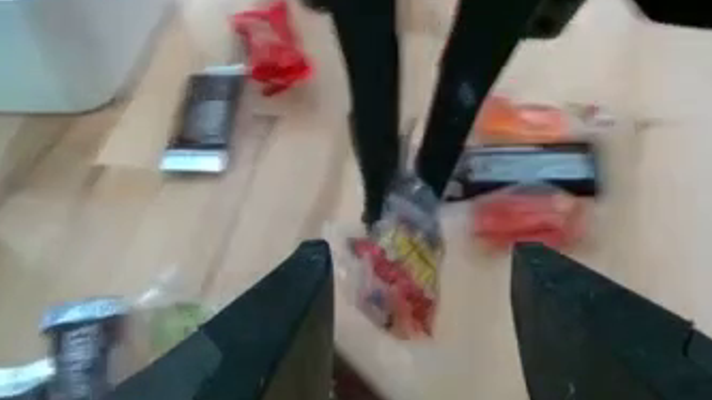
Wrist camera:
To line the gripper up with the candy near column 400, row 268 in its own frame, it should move 2 mm left and 20 mm down.
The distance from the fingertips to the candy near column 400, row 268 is 41 mm.
